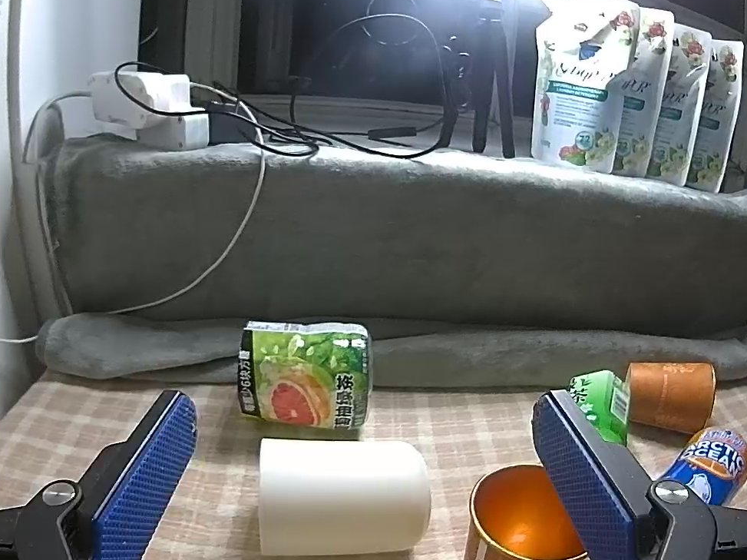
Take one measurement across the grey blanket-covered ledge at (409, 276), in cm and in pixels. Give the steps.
Actual span ≈ 20.4 cm
Edge pixels: (405, 387), (414, 161)
Apparent span = √((414 − 405)² + (387 − 161)²) = 226 px
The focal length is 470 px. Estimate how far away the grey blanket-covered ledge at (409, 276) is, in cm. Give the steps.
Depth = focal length × actual span / apparent span = 470 × 20.4 / 226 = 42.4 cm
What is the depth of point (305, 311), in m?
0.452
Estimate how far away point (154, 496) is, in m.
0.084
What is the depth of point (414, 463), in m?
0.259
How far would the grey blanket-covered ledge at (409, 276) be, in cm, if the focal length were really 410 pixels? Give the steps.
Depth = focal length × actual span / apparent span = 410 × 20.4 / 226 = 37.0 cm
